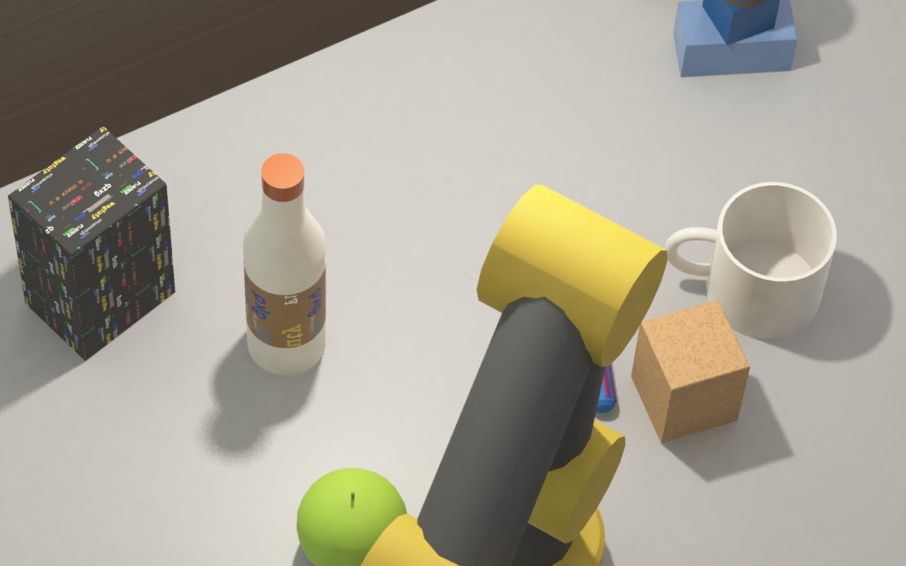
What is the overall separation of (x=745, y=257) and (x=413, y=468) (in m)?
0.32

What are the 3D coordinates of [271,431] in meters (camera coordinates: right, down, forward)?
(-0.136, 0.111, 2.219)

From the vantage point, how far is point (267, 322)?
2.19m

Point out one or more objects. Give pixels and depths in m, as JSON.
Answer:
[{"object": "box", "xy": [93, 242], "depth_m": 2.131}]

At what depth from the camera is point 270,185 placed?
2.06 meters

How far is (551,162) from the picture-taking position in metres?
2.36

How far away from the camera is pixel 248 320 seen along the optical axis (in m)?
2.21

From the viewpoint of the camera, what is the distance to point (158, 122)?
2.37 metres

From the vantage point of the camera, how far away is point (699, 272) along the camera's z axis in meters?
2.28

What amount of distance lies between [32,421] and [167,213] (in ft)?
0.62

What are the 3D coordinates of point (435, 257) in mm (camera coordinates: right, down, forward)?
(-14, -20, 2307)

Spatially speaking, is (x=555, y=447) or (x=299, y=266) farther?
(x=299, y=266)

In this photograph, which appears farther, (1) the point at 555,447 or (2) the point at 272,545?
(2) the point at 272,545

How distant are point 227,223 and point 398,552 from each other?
1.878 feet

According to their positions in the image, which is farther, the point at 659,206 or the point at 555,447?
the point at 659,206

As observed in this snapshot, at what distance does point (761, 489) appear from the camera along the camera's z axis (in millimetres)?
2207

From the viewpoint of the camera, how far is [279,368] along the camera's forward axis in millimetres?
2238

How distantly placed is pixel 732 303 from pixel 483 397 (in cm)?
46.7
